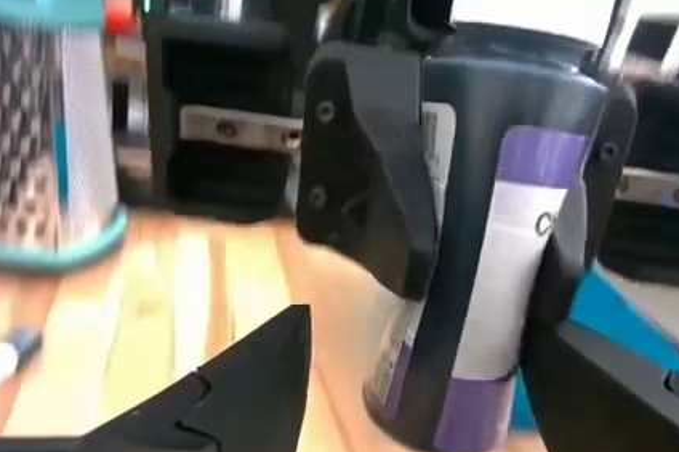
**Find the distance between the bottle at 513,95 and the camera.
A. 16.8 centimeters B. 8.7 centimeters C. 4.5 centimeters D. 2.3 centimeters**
B. 8.7 centimeters

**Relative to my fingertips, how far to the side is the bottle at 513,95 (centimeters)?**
Right: 1.2 centimeters

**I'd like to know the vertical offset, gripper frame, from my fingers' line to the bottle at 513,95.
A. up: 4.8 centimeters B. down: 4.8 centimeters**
A. up: 4.8 centimeters

